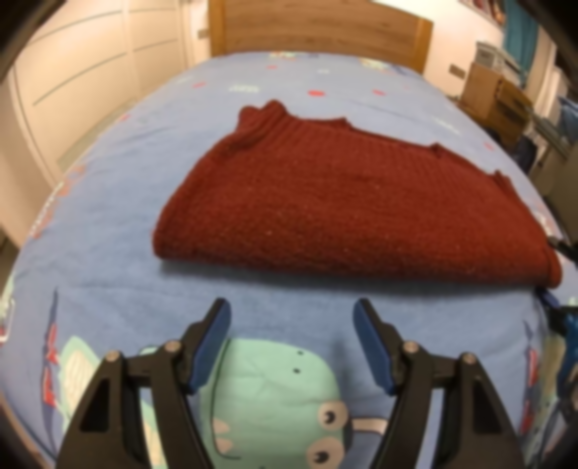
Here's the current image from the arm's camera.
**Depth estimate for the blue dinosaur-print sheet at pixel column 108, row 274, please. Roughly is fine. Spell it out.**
One hundred fifty-eight millimetres

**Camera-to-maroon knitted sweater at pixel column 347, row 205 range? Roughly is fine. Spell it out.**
One hundred sixty-seven millimetres

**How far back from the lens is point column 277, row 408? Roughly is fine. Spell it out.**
One hundred seventeen millimetres

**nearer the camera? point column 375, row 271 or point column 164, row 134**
Point column 375, row 271

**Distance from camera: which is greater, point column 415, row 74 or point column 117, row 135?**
Point column 415, row 74

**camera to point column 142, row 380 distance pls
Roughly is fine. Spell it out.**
Fifty-seven millimetres

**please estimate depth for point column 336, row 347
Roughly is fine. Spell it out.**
One hundred forty-five millimetres

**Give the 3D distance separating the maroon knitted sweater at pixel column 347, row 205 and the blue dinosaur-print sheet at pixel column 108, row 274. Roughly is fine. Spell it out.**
Two hundred thirty millimetres

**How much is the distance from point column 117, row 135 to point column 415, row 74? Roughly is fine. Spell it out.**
One thousand six hundred fifty millimetres

